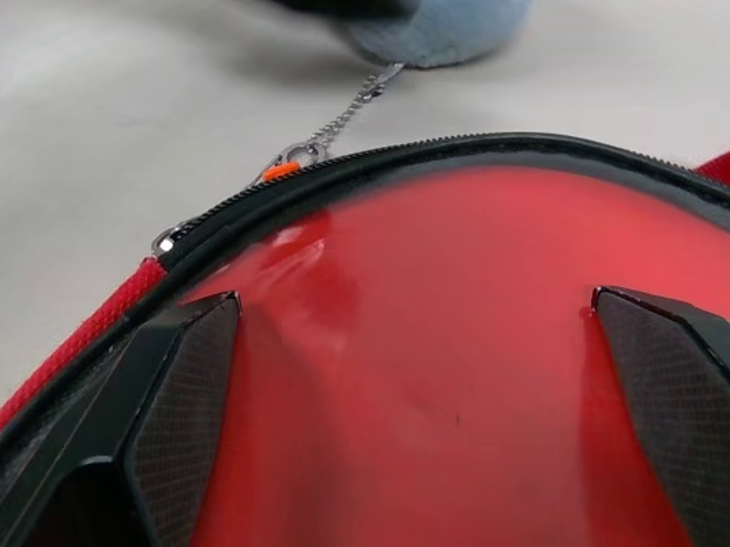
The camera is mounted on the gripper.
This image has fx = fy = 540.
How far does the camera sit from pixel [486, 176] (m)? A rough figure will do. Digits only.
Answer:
0.13
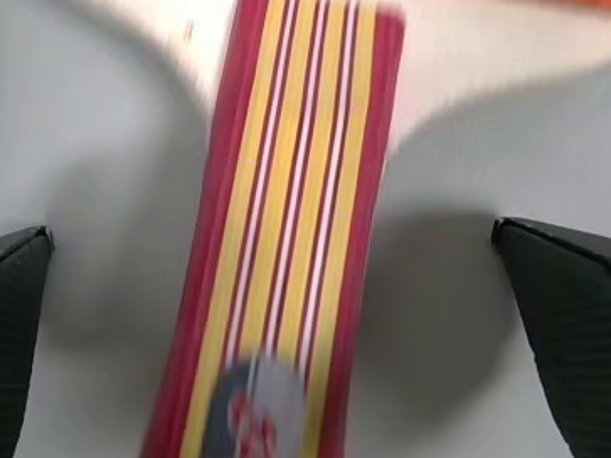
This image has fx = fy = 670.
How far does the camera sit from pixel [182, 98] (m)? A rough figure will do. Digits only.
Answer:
0.11
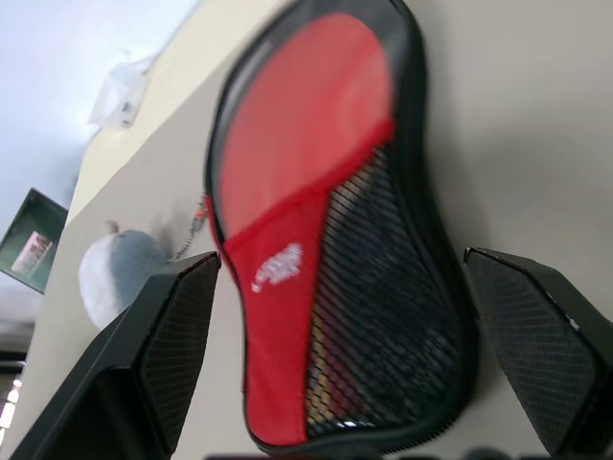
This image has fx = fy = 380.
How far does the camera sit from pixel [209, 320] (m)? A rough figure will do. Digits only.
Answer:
0.09
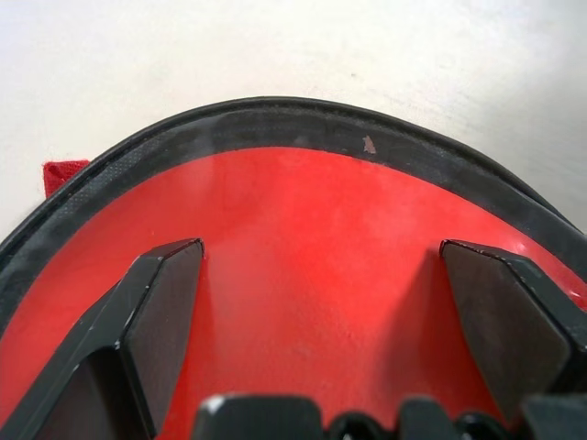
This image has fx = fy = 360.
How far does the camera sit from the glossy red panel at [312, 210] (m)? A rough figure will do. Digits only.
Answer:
0.11
